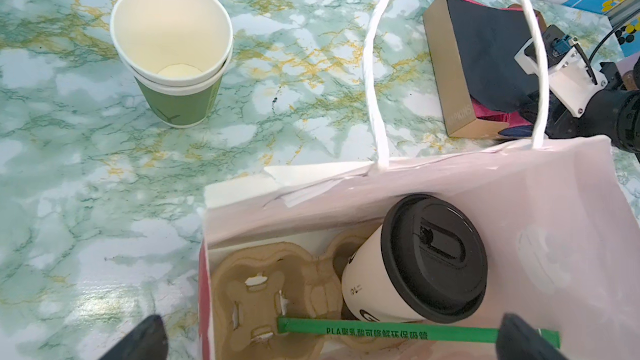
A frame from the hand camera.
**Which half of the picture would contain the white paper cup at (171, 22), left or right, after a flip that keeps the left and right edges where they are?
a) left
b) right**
a)

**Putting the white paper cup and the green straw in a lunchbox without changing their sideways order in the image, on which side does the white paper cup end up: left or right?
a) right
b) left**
b)

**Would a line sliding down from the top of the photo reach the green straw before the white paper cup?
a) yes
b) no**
b)

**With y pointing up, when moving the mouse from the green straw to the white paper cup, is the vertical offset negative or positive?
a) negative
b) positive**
b)

